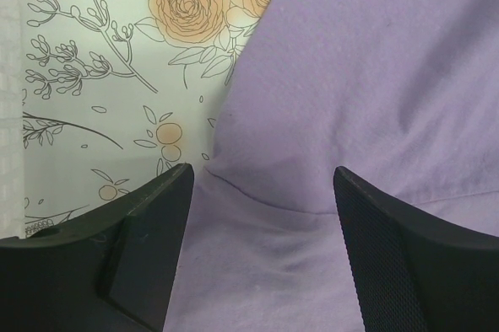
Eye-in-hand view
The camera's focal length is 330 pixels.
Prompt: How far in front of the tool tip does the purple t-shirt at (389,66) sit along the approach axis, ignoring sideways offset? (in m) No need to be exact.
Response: 0.06

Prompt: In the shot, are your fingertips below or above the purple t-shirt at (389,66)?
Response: below

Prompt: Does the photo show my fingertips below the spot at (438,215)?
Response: no

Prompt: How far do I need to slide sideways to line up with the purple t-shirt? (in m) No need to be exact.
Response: 0.07 right

